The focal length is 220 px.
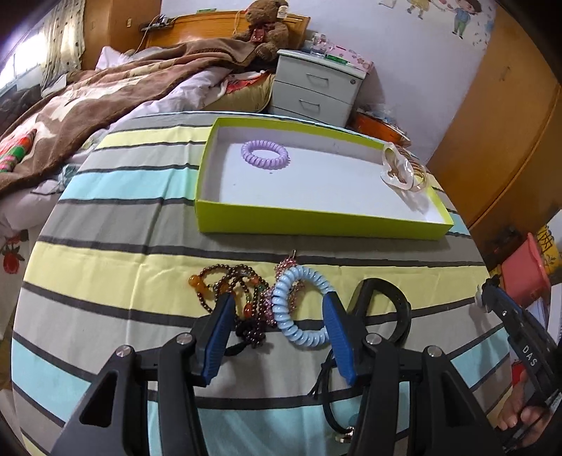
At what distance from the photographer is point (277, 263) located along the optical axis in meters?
0.16

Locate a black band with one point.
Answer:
[400, 308]

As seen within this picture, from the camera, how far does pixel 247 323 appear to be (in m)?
0.12

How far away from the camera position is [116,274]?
4.99 inches

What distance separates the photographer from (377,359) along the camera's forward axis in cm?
6.4

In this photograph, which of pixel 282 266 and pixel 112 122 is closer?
pixel 282 266

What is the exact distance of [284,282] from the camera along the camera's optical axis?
0.430ft

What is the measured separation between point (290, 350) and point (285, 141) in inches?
9.27

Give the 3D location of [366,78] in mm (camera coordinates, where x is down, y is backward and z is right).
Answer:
(-997, -960, 541)

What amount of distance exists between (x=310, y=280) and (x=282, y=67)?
1.01 meters

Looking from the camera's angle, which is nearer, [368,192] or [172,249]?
[172,249]

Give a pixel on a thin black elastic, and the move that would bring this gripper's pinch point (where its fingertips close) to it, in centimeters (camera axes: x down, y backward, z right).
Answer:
(328, 409), offset (7.1, 2.8, 3.2)

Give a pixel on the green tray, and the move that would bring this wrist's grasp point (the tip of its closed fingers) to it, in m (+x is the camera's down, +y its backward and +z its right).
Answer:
(316, 224), offset (-0.048, -0.037, 0.030)

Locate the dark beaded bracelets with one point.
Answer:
(225,280)

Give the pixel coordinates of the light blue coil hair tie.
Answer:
(302, 338)

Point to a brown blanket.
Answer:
(88, 116)

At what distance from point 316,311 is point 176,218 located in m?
0.13

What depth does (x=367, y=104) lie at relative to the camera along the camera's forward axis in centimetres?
105.8

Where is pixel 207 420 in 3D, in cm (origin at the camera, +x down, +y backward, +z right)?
(10.5, -9.0, -4.2)

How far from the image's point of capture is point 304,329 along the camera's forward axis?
0.14 meters

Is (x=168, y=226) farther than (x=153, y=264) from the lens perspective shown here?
Yes

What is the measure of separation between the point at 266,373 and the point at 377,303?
0.336 ft

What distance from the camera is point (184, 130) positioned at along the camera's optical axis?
0.815 ft
